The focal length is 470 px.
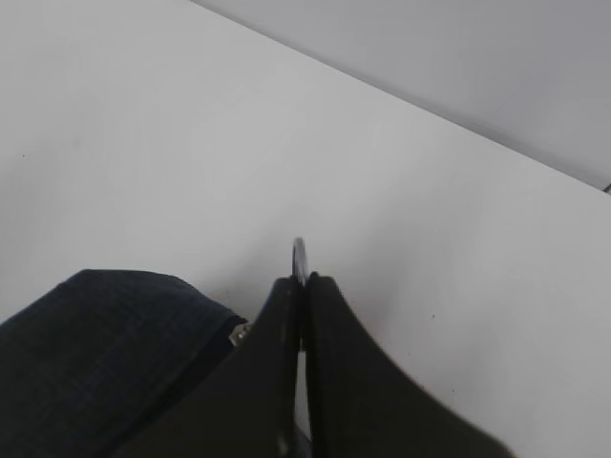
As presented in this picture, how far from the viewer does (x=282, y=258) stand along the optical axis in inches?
12.69

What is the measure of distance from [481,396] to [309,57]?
30.4cm

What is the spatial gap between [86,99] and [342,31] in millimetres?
219

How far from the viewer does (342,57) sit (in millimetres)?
413

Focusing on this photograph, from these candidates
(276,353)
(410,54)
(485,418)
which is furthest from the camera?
(410,54)

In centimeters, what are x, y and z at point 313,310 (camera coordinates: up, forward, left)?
(-2.1, 9.8, -0.1)

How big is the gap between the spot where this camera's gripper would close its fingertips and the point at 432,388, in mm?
198

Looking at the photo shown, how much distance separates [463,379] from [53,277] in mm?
271

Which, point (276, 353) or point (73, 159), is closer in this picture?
point (276, 353)

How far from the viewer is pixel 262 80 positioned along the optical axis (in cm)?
40.8

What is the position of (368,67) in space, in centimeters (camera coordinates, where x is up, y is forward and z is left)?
(12.4, 40.3, -5.2)

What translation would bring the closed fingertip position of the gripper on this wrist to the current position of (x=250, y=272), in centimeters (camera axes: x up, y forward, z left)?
(-1.6, 19.5, 3.7)

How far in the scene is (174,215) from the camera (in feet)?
1.109

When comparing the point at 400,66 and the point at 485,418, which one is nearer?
the point at 485,418

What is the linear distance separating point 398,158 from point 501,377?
0.561 feet

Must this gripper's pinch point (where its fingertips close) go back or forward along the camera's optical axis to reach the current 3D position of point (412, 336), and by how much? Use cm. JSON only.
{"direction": "forward", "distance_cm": 17.8}

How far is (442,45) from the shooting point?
0.343 metres

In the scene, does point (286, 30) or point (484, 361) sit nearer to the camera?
point (484, 361)

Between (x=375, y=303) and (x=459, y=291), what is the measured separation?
58mm

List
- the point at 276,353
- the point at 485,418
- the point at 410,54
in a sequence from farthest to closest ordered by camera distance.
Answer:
the point at 410,54 > the point at 485,418 > the point at 276,353

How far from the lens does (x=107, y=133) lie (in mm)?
372

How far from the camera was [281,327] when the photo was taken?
0.091m

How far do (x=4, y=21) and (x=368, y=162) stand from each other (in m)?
0.362

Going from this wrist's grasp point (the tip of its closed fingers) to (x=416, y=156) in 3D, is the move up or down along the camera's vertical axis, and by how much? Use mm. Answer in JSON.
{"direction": "up", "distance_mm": 70}

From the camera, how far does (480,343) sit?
299 millimetres

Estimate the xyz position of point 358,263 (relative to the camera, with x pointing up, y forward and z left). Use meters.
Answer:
(-0.036, 0.322, -0.035)

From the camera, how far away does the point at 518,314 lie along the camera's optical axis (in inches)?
12.18
